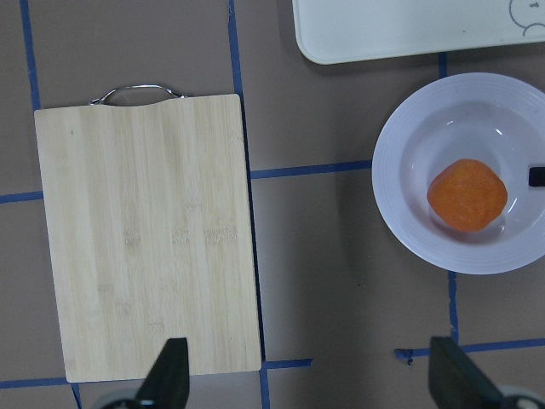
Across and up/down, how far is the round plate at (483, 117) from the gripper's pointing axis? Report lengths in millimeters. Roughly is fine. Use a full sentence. To center the round plate at (483, 117) on the tool axis, the gripper moves 220 millimetres to the right and 124 millimetres up.
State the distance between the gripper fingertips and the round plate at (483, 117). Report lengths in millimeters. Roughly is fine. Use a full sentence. From the fingertips, the distance to the round plate comes to 393 millimetres.
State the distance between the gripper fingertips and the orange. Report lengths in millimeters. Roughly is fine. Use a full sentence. From the fingertips, the distance to the orange comes to 325 millimetres.
